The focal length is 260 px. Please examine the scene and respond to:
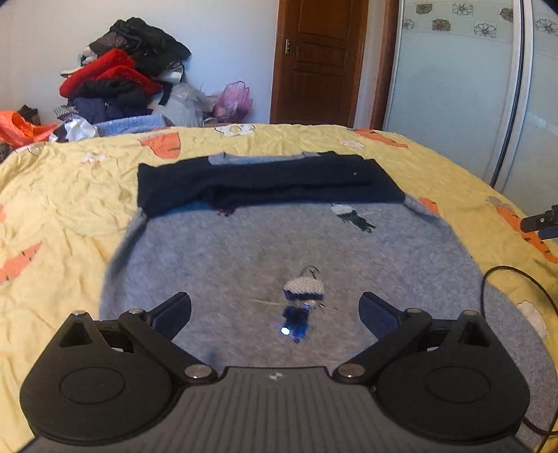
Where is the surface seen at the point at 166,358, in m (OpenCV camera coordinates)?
(-0.031, 0.036, 0.063)

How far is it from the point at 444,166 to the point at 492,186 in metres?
0.43

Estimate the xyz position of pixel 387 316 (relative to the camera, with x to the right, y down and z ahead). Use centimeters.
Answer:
(4.8, 3.6, 10.1)

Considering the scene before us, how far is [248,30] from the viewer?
172.9 cm

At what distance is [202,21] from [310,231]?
2262 millimetres

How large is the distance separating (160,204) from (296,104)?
2.27 metres

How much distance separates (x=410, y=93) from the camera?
109.1cm

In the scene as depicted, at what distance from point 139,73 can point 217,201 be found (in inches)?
60.87

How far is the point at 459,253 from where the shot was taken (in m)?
0.27

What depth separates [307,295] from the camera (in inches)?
8.45

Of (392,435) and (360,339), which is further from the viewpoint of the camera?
(360,339)

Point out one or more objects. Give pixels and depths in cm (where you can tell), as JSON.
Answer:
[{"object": "grey sweater", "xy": [244, 258], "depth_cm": 24.6}, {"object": "black cable", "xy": [504, 268]}, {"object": "yellow carrot-print bedspread", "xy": [70, 195], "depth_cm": 31.4}]

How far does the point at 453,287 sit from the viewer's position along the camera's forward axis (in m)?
0.23

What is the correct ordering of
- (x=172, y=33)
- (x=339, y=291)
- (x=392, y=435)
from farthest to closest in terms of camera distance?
(x=172, y=33) → (x=339, y=291) → (x=392, y=435)

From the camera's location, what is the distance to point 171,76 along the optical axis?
4.783 ft

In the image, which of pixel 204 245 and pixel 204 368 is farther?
pixel 204 245

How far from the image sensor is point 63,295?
179 millimetres

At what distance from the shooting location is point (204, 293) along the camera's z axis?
207 millimetres
